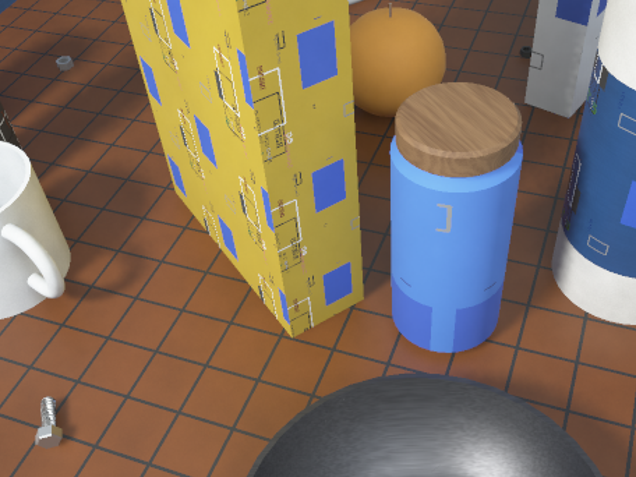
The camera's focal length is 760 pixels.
Which is the more faraway one, the bolt seen at (49,427) or the jar seen at (452,212)? the bolt
Which is the more faraway one, the surface at (253,102) or the surface at (392,240)? the surface at (392,240)
Which is the more faraway one, the surface at (462,137) or the surface at (346,229)? the surface at (346,229)
I'd like to know the distance between the jar seen at (452,212) and the surface at (253,102). 106 mm
How much distance separates the camera from the surface at (487,123)? 355 mm
500 mm — is the surface at (410,209) closer than that to the camera? yep
Depth estimate for the surface at (615,140), please. 377 mm
